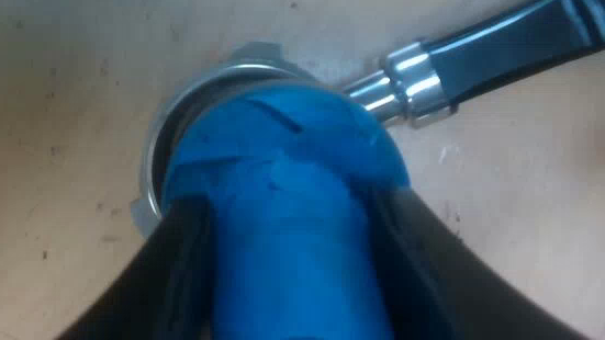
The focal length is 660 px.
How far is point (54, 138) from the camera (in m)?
0.209
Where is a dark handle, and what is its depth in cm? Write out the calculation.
Pixel: (555, 30)
Edge pixels: (515, 9), (543, 70)
Span in the image = √((543 - 515)² + (70 - 9)²) = 67 px
Real span ≈ 2.0 cm
Depth = focal length × real span / span in the image = 660 × 2.0 / 67 = 19.7 cm
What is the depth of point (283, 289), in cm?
8.4
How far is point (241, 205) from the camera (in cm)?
9.9
